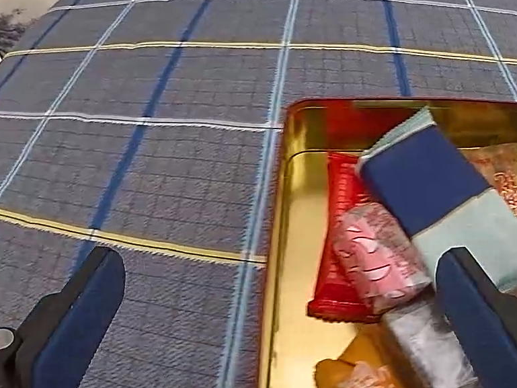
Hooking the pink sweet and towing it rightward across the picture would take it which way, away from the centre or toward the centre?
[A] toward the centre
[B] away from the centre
B
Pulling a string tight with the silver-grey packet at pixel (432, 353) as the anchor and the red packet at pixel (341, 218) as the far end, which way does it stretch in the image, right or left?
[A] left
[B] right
A
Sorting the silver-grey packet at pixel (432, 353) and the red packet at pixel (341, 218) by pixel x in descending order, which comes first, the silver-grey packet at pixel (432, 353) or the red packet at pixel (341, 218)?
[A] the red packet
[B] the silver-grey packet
B
